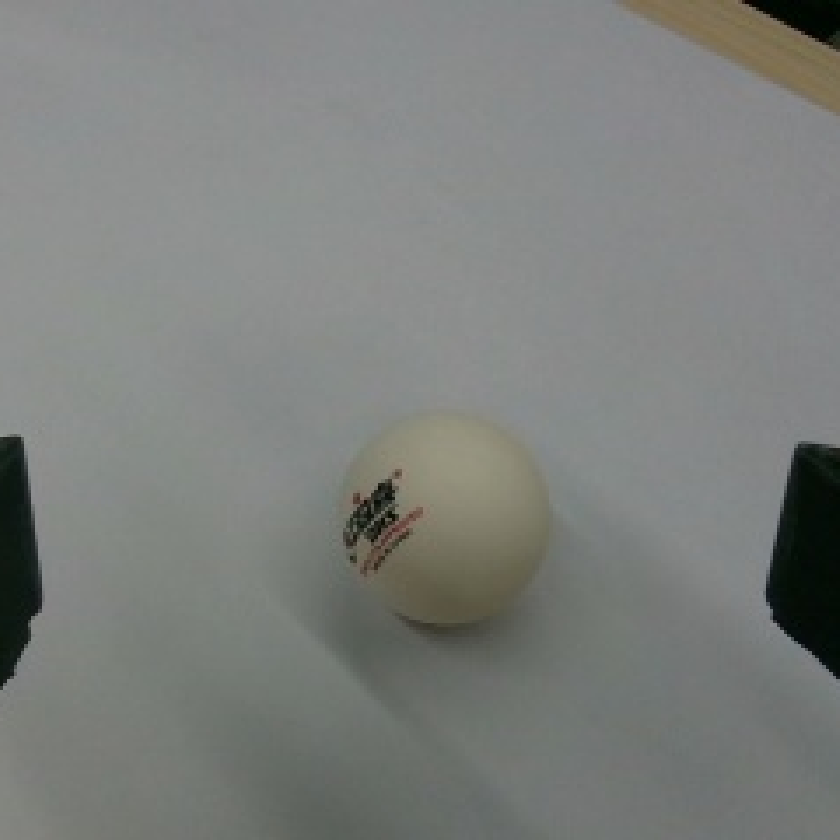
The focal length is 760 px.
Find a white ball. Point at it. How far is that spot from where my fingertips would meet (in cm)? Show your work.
Where the fingertips would meet: pixel (398, 463), depth ≈ 11.2 cm
White ball: pixel (446, 505), depth ≈ 12.7 cm
Forward = object depth - fingertip depth = 12.7 - 11.2 = 1.5 cm
Right of the fingertips ≈ 0.9 cm
Down from the fingertips ≈ 0.8 cm
Straight-line distance = sqrt(forward^2 + right^2 + down^2) = sqrt(1.5^2 + 0.9^2 + 0.8^2) = 1.9 cm
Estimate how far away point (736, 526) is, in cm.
17.2
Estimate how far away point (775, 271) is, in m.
0.218
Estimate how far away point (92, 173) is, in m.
0.215
